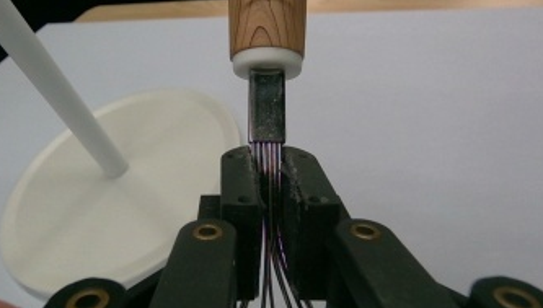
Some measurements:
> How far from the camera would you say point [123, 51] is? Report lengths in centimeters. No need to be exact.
45cm.
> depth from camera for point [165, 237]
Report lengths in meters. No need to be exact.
0.23m.
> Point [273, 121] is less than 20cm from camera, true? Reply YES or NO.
YES.
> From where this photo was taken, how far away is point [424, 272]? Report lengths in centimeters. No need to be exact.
6cm.
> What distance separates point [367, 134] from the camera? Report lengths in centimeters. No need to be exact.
26cm.
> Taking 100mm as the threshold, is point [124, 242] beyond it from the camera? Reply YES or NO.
YES.
